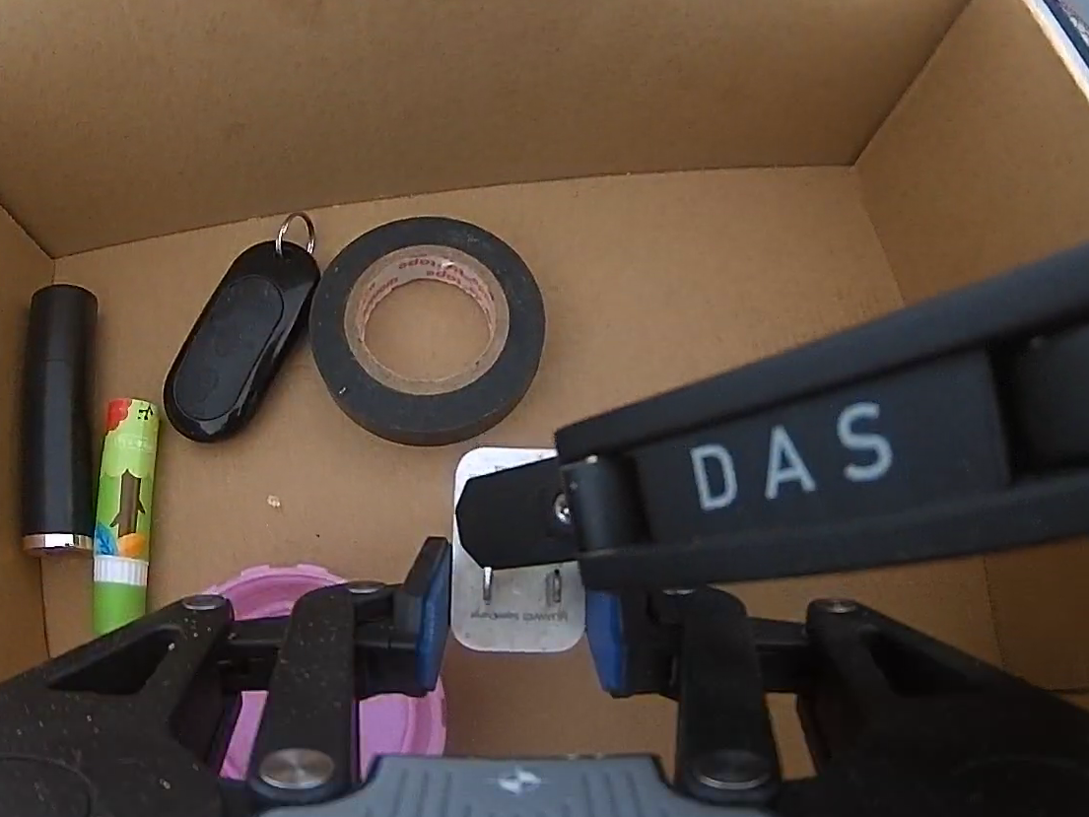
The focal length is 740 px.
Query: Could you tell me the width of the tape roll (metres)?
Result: roughly 0.066 m
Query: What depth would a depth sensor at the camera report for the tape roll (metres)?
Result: roughly 0.196 m
